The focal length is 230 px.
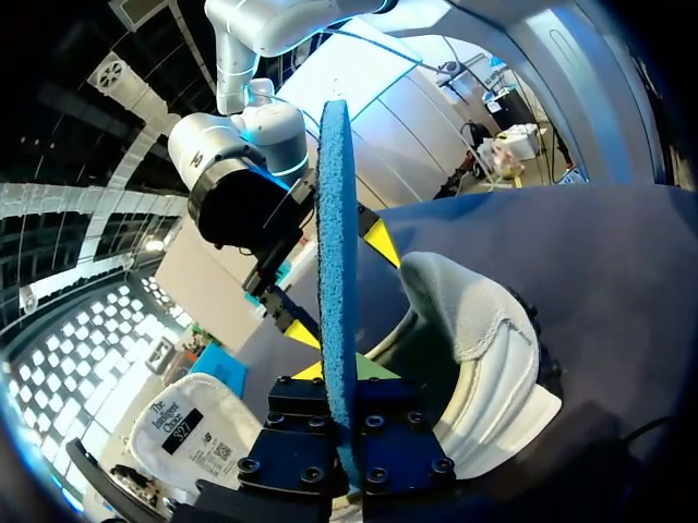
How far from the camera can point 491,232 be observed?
23.9 cm

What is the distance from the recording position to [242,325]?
7.617ft

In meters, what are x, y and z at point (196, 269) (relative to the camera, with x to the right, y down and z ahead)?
(-1.616, 0.030, 2.101)

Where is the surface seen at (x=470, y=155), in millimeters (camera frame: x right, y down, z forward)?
(1364, -1237, 2074)

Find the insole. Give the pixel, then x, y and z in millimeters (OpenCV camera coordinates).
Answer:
(336, 274), at (-3, 2, 58)

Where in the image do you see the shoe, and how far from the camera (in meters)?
[481,348], 0.066 meters

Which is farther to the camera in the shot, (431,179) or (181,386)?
(431,179)

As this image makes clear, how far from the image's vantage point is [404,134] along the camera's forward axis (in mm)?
2018

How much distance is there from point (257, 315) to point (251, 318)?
0.75m

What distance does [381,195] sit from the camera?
210.9cm

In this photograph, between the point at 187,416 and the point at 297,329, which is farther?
the point at 297,329

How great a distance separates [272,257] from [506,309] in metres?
0.18

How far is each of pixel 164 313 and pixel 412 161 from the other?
621.2 cm

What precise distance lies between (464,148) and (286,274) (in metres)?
2.35

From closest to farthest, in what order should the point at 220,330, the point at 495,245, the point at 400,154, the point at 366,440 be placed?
the point at 366,440 < the point at 495,245 < the point at 400,154 < the point at 220,330

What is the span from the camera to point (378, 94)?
4.433 feet

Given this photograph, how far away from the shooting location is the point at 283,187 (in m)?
0.18

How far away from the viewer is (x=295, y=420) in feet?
0.21

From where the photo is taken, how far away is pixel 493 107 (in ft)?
4.81
